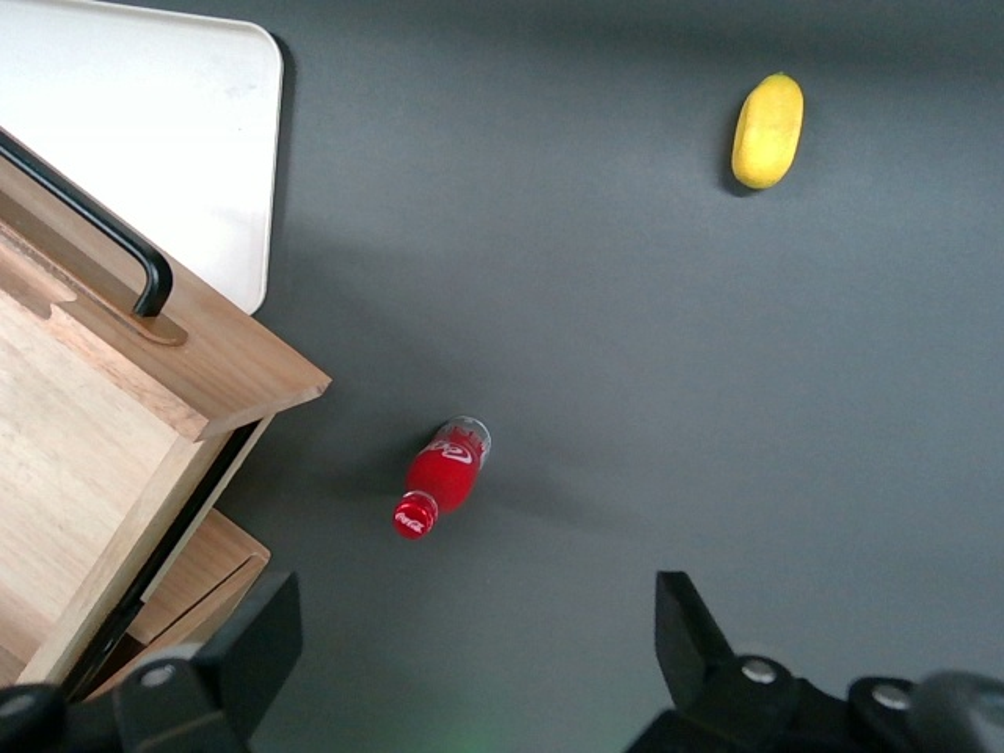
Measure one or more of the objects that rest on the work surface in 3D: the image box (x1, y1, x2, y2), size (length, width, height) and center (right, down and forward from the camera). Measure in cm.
- red soda bottle: [394, 416, 491, 540]; [4.8, 4.1, 18.8]; [-4.3, 7.2, 50.7] cm

